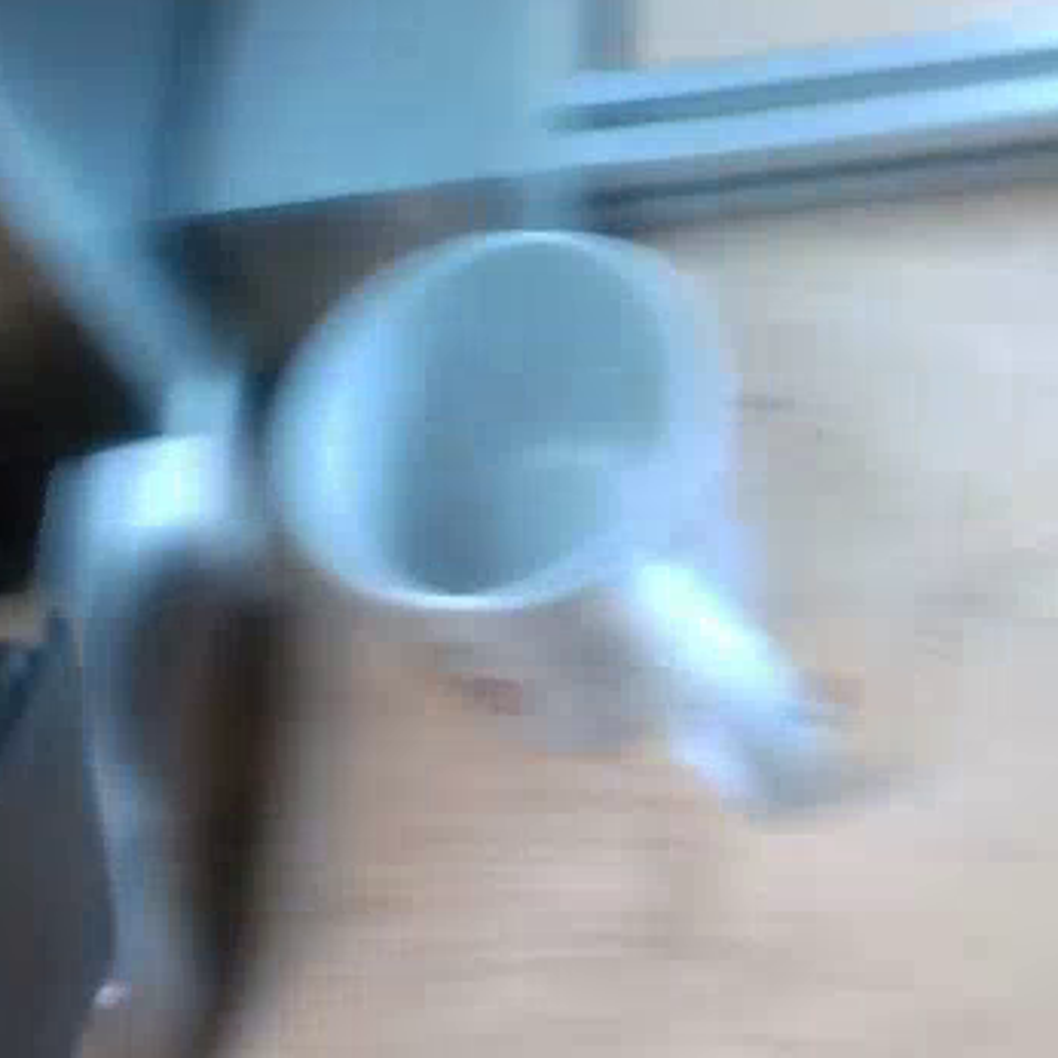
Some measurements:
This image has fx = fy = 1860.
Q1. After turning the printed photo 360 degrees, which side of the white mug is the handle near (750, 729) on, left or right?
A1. Right.

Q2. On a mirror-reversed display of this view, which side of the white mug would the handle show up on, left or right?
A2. Left.

